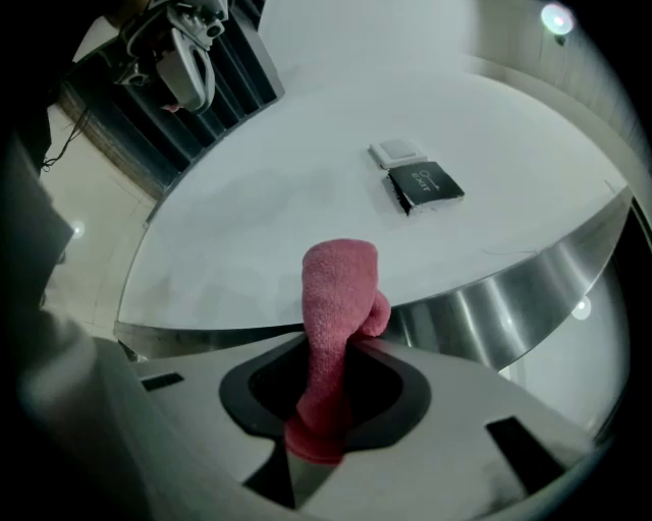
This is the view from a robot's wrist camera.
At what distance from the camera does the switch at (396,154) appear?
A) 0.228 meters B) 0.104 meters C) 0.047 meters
A
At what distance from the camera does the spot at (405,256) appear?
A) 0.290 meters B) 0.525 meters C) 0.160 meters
C
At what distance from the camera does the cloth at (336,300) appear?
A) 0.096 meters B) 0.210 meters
A
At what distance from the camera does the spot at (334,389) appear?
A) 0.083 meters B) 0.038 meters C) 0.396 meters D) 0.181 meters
A
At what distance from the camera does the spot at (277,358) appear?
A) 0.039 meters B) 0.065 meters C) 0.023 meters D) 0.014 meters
B
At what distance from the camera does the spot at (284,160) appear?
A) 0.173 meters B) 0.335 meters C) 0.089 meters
B
